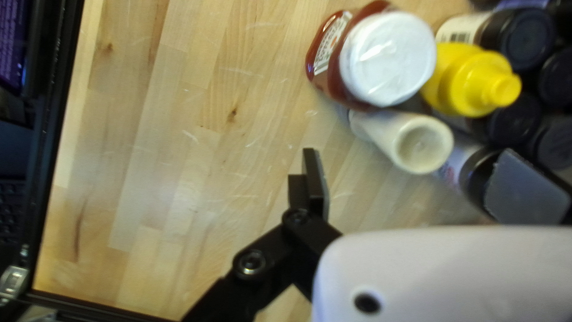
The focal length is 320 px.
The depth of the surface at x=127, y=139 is 339 mm.
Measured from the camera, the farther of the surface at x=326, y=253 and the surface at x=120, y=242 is the surface at x=120, y=242.
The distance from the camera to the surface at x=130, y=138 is 339 mm.
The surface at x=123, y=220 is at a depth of 372 mm.
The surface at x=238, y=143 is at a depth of 349 mm.
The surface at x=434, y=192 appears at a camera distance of 385 mm.
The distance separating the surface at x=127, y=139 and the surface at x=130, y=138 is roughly 3 mm.
